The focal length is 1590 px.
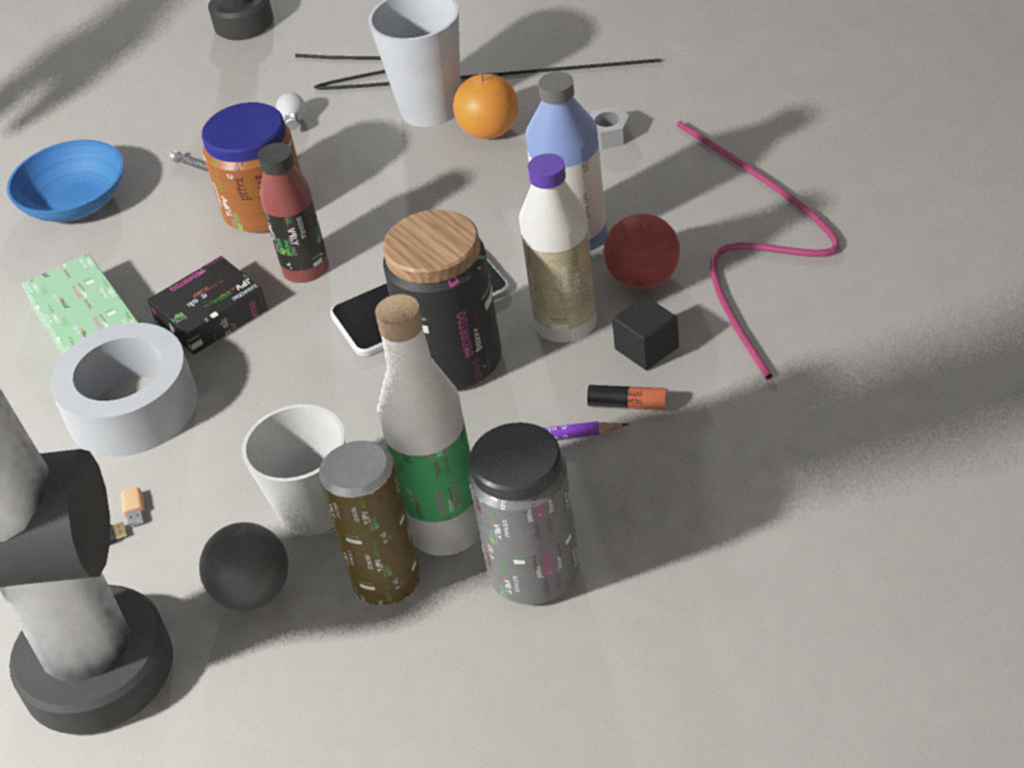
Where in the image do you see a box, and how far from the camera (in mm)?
(76, 301), 1439 mm

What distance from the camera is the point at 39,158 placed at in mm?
1614

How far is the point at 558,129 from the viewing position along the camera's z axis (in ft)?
4.49

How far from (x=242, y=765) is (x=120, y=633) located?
0.429ft

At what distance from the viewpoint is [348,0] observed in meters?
1.81

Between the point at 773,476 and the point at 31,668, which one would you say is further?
the point at 773,476

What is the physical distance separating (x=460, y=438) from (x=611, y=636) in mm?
181

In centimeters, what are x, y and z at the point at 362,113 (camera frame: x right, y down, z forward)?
(-15.6, -28.2, 165.4)

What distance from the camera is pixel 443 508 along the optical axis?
46.71 inches

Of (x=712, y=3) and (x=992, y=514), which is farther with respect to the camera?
(x=712, y=3)

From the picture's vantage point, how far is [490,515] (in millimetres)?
1113

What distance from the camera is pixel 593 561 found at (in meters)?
1.20

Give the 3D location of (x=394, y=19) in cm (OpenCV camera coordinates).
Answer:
(-11.9, -36.8, 160.6)

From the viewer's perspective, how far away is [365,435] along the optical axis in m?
1.32

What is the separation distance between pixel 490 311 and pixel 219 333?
0.27 metres

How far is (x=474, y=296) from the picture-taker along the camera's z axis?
128.6cm

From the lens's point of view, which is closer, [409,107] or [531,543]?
[531,543]

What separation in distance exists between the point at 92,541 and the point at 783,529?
1.663 ft
